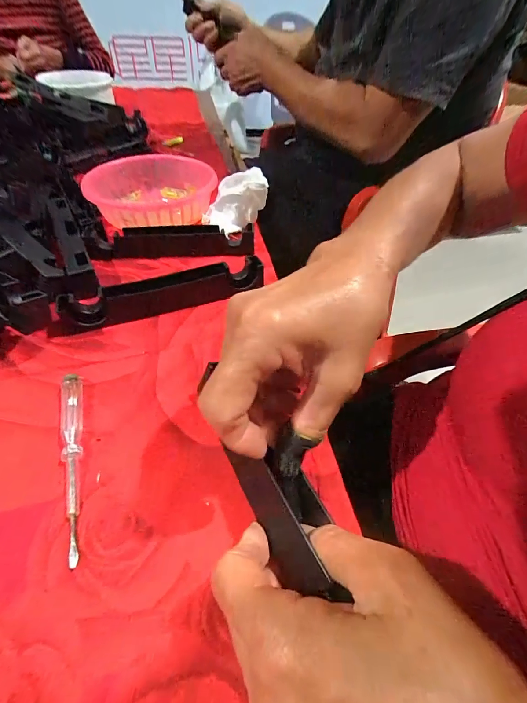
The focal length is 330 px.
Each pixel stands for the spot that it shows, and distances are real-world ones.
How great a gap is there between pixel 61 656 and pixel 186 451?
11.5cm

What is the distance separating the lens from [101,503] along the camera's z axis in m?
0.20

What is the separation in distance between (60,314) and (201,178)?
303mm

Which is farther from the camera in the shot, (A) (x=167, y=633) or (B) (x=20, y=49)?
(B) (x=20, y=49)

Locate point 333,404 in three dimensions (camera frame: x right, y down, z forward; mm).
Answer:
(36, 28, 170)

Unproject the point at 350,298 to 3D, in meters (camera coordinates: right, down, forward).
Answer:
(0.045, -0.027, 0.167)

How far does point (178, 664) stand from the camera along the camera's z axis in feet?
0.52

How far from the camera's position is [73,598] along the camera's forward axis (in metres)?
0.17

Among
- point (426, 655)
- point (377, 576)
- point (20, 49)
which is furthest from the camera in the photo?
point (20, 49)

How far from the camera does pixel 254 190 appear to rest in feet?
1.34

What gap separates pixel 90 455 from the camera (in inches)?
9.00

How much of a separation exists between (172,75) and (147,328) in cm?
213.1

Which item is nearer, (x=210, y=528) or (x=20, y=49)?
(x=210, y=528)

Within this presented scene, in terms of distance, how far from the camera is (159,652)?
0.528 feet

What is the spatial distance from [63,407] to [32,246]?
0.661 ft

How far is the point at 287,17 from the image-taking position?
1378 millimetres

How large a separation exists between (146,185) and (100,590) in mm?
529

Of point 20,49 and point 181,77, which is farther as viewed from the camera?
point 181,77

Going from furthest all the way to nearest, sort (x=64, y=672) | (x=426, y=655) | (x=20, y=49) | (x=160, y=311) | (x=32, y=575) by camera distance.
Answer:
(x=20, y=49), (x=160, y=311), (x=32, y=575), (x=64, y=672), (x=426, y=655)

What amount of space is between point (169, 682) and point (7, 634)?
8.5cm

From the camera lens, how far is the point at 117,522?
0.20 metres

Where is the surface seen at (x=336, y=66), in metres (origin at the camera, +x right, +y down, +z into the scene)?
(0.133, -0.517, 0.594)

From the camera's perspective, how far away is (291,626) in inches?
4.52
